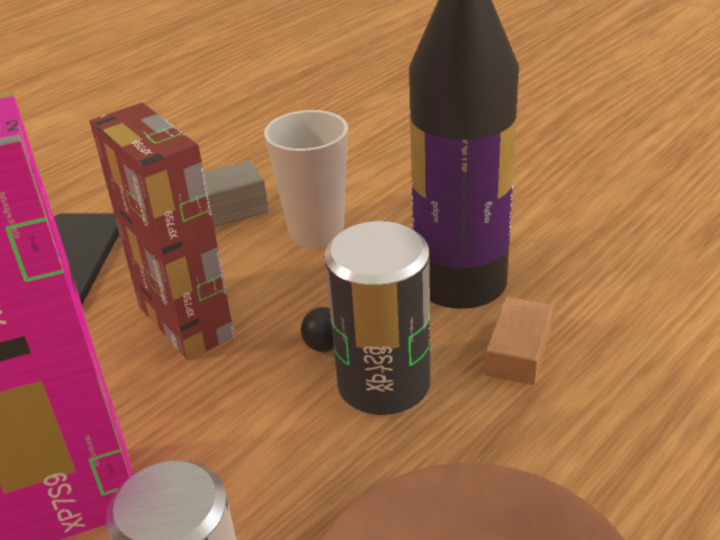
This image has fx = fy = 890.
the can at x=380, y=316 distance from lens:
21.7 in.
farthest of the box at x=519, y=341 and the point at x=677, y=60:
The point at x=677, y=60.
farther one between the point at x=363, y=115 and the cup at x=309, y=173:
The point at x=363, y=115.
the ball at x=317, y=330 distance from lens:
25.4 in.
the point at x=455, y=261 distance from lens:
26.4 in.
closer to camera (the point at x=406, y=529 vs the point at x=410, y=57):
The point at x=406, y=529.
